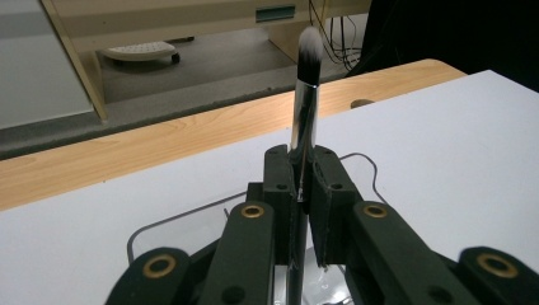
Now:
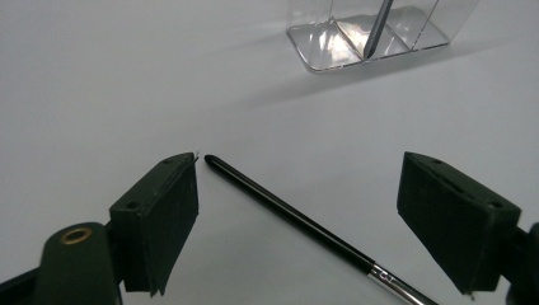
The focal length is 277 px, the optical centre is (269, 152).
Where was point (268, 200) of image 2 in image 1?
out of view
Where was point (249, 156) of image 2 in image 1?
out of view
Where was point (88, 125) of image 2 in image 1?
out of view
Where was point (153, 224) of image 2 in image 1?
on the gripper
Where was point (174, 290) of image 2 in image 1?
out of view
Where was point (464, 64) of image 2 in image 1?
out of view
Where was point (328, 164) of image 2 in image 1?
out of view
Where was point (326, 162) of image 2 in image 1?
out of view
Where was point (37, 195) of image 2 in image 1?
out of view
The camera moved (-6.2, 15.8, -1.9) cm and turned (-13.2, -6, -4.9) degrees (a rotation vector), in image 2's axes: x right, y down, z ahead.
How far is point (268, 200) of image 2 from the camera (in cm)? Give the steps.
Match in image 1: out of view, so can't triangulate
Depth ≈ 14.5 cm
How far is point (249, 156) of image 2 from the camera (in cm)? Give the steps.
Match in image 1: out of view, so can't triangulate
Depth ≈ 16.4 cm
